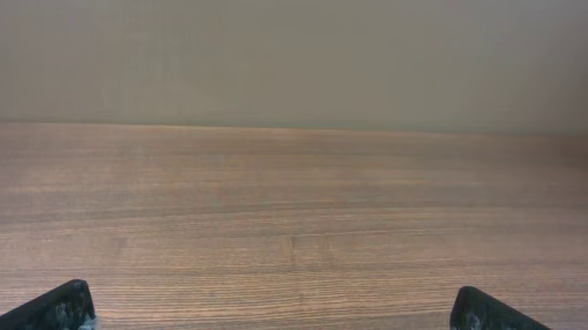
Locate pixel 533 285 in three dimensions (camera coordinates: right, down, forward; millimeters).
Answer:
(230, 116, 366)

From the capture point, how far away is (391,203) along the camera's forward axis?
46.6 centimetres

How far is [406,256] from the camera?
382mm

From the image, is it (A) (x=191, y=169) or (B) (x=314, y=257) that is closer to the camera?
(B) (x=314, y=257)

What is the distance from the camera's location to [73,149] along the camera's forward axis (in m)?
0.503

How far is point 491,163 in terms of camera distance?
600 millimetres

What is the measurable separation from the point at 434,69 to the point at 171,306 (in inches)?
22.18

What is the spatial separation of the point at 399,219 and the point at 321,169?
13.4 cm

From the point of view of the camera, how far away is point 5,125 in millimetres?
543

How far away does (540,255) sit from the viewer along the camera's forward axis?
40.7 cm

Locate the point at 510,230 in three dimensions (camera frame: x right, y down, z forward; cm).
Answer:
(25.1, 7.6, 44.4)

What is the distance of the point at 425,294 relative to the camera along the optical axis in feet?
1.113

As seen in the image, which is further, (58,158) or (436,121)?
(436,121)

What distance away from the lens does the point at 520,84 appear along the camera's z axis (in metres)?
0.692

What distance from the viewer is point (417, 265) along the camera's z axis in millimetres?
372

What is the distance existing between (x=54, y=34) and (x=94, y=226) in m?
0.321

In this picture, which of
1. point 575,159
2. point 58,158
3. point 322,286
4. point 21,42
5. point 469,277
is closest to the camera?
point 322,286

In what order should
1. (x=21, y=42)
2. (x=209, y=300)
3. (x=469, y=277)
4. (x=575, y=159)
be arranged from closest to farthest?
(x=209, y=300) → (x=469, y=277) → (x=21, y=42) → (x=575, y=159)

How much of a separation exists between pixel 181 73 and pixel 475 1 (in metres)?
0.477

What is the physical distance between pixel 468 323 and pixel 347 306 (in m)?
0.243

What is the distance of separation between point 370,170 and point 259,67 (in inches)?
9.36

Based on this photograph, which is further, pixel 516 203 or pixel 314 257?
pixel 516 203

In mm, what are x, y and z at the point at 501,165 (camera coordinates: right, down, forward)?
(323, 1, 595)
